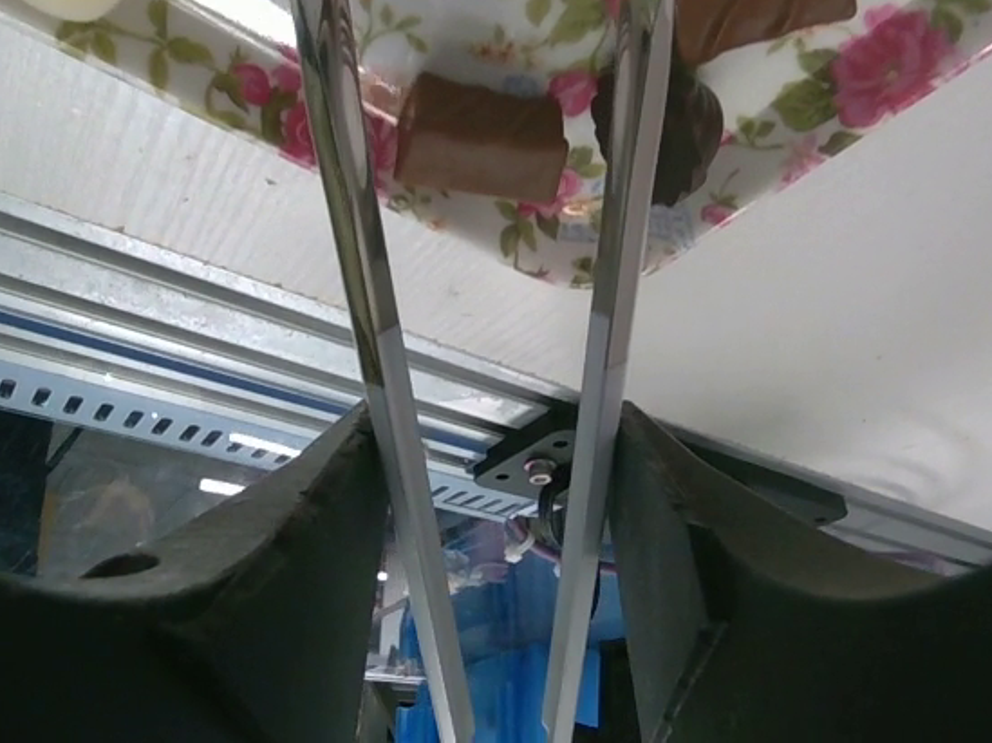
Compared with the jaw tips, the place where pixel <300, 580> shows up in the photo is lower.
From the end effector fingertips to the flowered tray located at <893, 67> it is 11 cm.
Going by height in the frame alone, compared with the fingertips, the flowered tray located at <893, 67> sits higher.
